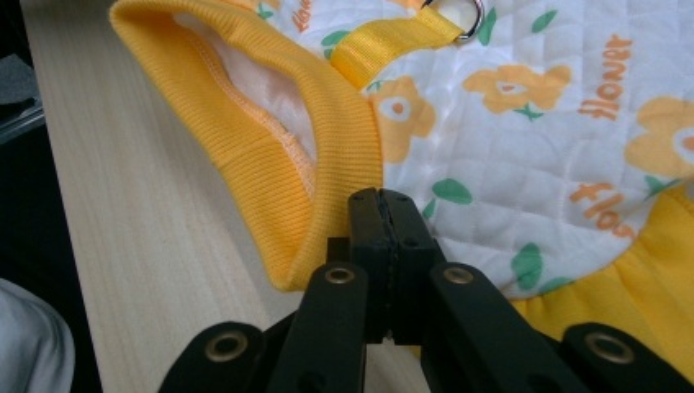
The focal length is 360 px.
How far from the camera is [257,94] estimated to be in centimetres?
11.5

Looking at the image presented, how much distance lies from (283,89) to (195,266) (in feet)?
0.232

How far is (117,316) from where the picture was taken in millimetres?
124

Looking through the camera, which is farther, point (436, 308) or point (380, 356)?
point (380, 356)

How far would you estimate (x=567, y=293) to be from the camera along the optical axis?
86 millimetres

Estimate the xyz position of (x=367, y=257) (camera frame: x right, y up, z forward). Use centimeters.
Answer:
(0.4, -1.3, 7.3)

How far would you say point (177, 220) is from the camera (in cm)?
13.7

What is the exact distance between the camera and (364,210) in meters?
0.086

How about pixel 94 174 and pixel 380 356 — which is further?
pixel 94 174

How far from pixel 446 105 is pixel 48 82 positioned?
19.7 cm

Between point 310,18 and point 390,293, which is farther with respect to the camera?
point 310,18

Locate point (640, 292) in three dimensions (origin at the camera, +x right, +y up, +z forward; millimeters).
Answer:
(70, -23, 84)

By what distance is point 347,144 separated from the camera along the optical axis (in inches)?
3.74

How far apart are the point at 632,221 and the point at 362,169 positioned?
69 millimetres

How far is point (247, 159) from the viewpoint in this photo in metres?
0.098

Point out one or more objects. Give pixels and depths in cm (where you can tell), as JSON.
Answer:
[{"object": "metal ring", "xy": [462, 18]}, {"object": "quilted cloth", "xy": [442, 154], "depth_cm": 9.6}, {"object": "ribbed collar", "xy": [270, 156], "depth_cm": 9.9}, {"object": "yellow strap", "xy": [385, 40], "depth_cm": 13.1}]

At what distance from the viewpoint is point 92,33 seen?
19.3 centimetres

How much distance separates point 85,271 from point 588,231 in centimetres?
16.6
